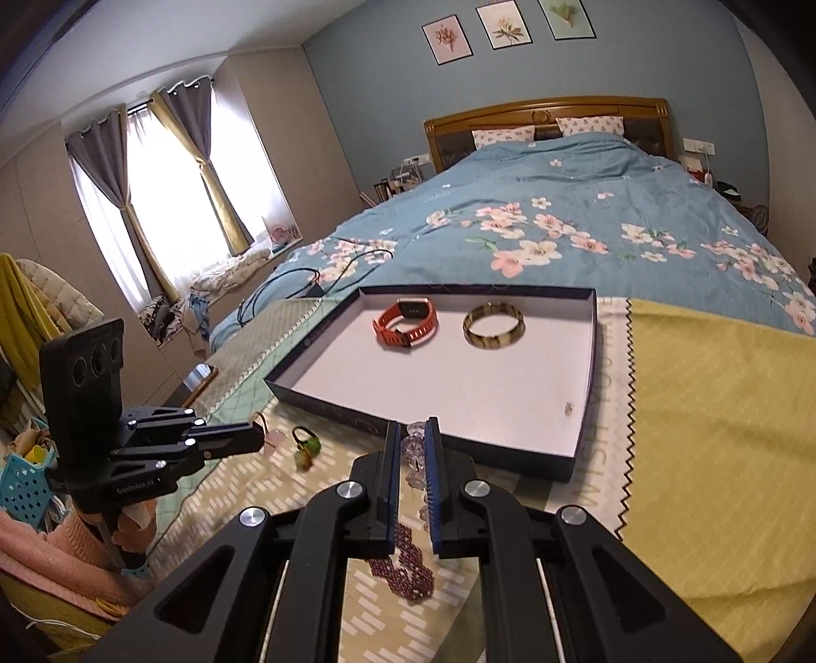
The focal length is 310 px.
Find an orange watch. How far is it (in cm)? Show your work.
Position in the image: (412, 309)
Opposite edges: (378, 339), (432, 305)
Apparent span = √((432 - 378)² + (339 - 305)²) = 64 px
Real span ≈ 7.0 cm
Depth = focal length · real span / apparent span = 310 · 7.0 / 64 = 33.9 cm
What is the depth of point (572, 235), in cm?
59.0
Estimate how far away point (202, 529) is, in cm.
20.6
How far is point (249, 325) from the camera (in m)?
0.532
